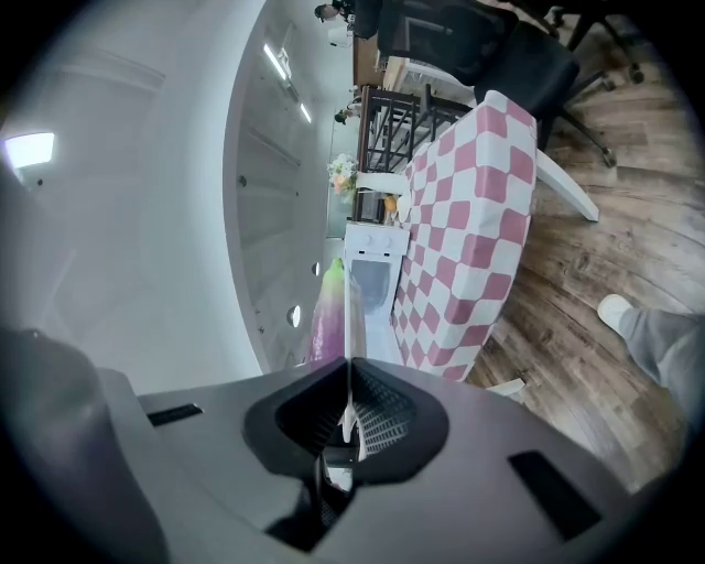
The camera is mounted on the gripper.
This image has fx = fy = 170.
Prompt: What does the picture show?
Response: A sideways fisheye view from a gripper shows a checkered table with a white toy-like oven, a purple and green object, black chairs and a wood-look floor.

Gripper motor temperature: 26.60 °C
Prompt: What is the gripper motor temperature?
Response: 26.60 °C

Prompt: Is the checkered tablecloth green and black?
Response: No, it's pink and white.

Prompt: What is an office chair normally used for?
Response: Sitting on, often at a desk.

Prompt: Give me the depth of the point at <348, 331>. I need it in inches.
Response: 4.3

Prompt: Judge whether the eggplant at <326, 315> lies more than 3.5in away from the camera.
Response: Yes.

